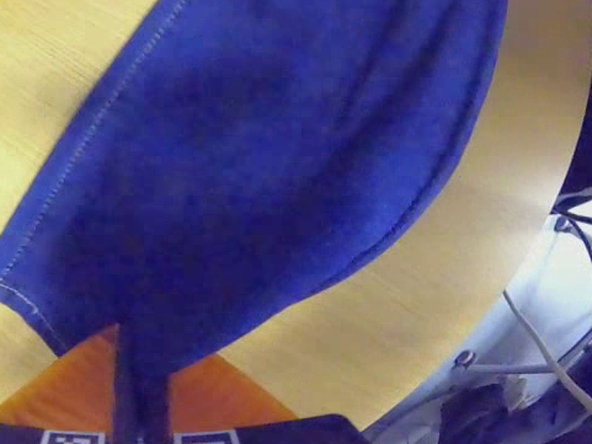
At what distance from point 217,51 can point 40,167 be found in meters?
0.11

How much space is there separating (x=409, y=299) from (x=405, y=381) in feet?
0.19

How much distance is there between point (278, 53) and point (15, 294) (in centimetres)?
19.3

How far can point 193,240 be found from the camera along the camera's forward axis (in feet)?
0.57

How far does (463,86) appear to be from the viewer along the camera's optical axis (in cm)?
17.5

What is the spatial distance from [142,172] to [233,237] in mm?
54

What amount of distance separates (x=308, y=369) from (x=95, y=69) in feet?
0.67

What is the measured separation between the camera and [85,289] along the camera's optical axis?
167mm

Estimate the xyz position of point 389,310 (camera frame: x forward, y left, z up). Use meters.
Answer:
(0.196, -0.051, -0.051)

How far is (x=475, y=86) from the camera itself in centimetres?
17.6

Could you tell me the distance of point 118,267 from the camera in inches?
6.65

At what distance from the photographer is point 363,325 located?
19.5 cm

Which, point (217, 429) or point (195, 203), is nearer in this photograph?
point (217, 429)

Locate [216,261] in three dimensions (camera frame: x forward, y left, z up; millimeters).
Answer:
(174, 35, -20)

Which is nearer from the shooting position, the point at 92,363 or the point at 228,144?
the point at 92,363

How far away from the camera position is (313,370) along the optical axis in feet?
0.64

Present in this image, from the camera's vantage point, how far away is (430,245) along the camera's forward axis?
0.642 ft

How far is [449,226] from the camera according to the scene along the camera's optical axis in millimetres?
197

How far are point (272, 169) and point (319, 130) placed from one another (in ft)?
0.10

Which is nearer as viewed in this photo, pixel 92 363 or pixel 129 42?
pixel 92 363

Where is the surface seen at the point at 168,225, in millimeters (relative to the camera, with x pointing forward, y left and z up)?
(171, 57, -2)
